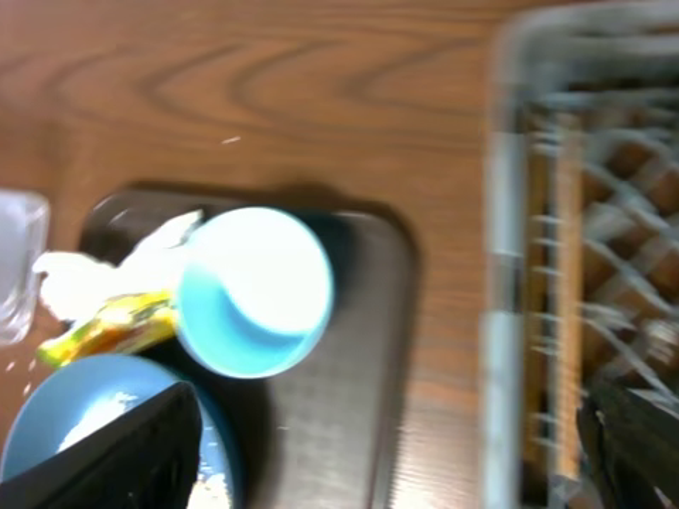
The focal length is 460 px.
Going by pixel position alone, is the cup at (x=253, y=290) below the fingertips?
No
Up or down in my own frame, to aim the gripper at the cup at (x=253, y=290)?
Down
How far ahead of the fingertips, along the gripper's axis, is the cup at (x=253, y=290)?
24 centimeters
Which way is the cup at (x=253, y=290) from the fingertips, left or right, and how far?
Left: 10 centimeters
